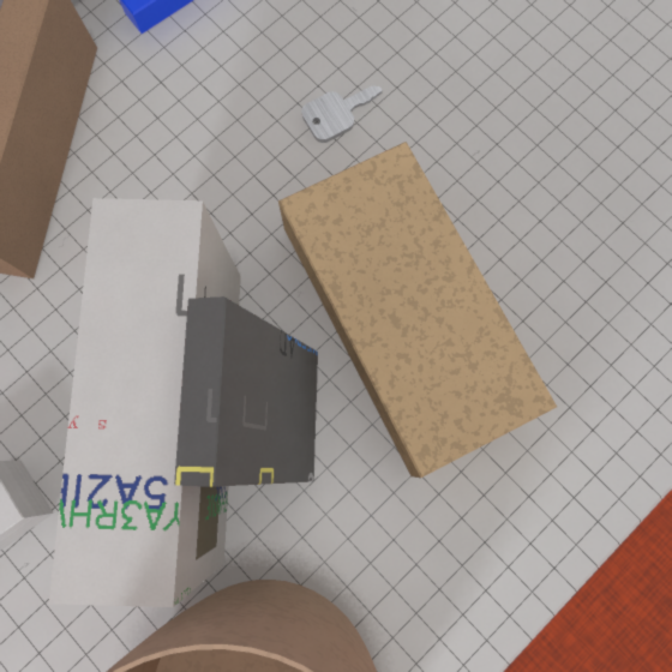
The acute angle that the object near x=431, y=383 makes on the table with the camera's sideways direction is 63 deg.
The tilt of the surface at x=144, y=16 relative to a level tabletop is 89 deg.
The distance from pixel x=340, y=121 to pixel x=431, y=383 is 14 cm.
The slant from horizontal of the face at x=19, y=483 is 90 deg.
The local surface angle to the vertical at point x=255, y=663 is 90 deg.
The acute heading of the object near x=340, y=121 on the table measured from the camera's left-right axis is 29 deg.
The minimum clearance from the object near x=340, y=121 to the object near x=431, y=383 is 3 cm.
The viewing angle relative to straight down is 12 deg.
